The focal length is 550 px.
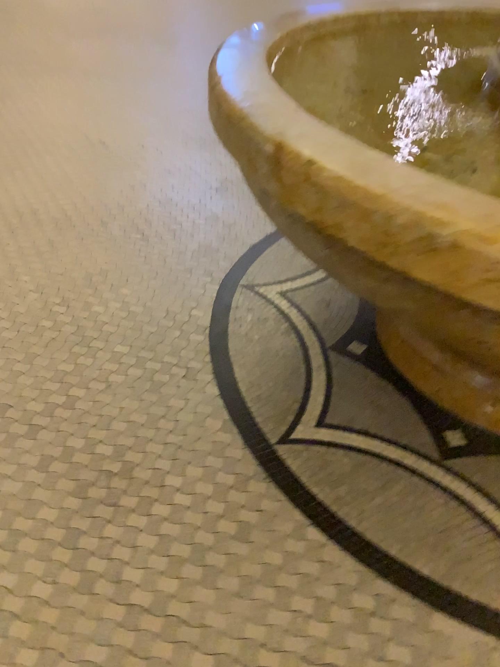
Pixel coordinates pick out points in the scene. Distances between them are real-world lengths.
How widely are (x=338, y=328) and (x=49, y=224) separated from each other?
1242 mm

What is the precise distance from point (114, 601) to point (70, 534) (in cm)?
19

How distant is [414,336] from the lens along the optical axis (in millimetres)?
1594

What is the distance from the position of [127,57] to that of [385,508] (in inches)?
156

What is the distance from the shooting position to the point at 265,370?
1608mm

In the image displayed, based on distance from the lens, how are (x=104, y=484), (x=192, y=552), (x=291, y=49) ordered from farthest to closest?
1. (x=291, y=49)
2. (x=104, y=484)
3. (x=192, y=552)

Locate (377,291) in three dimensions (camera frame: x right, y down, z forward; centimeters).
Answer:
(21, -6, 90)

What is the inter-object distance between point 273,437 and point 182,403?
268mm

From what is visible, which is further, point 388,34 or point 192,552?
point 388,34

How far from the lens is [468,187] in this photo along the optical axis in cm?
166

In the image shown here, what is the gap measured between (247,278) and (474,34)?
120 cm

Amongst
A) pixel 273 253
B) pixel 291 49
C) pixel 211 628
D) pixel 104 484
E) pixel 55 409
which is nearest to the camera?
pixel 211 628

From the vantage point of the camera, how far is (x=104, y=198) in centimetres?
239

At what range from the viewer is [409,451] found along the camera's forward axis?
1396 mm

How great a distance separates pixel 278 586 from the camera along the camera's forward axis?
3.69ft

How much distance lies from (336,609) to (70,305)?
1222 millimetres

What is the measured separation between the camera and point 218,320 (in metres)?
1.77

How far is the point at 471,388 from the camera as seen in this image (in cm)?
146

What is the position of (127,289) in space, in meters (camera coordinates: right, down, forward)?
(-0.42, -0.13, 1.88)

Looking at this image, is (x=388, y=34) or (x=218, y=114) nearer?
(x=218, y=114)

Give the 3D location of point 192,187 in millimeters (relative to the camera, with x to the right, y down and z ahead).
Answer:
(-254, -627, 2488)

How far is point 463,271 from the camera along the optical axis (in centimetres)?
71

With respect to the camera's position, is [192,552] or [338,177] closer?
[338,177]
